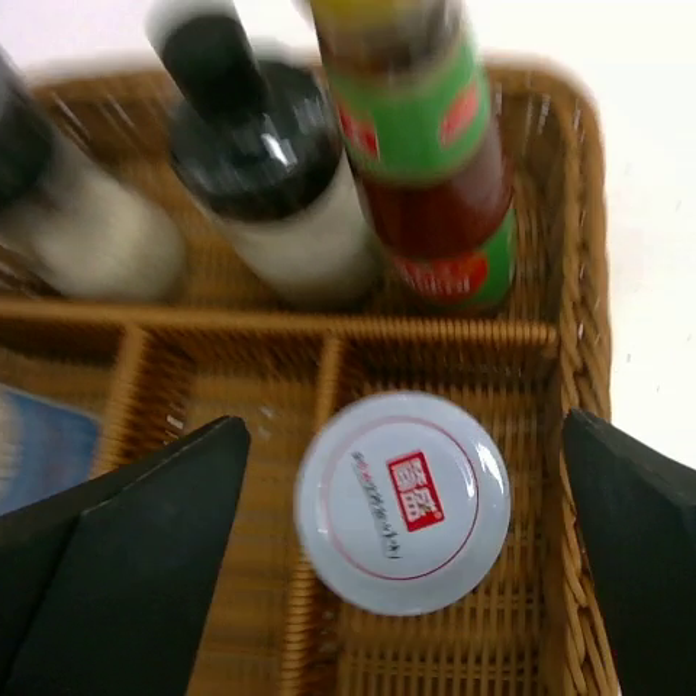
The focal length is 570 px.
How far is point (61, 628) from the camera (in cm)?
7.3
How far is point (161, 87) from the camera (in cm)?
26.9
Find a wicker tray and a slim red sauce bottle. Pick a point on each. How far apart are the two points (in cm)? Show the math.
Wicker tray: at (157, 369), depth: about 24.5 cm
Slim red sauce bottle: at (406, 76), depth: about 12.5 cm
Offset across the image: about 13.0 cm
Depth offset = 24.5 - 12.5 = 12.0 cm
Total distance = sqrt(offset across the image^2 + depth offset^2) = sqrt(13.0^2 + 12.0^2) = 17.7 cm
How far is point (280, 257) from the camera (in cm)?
22.6
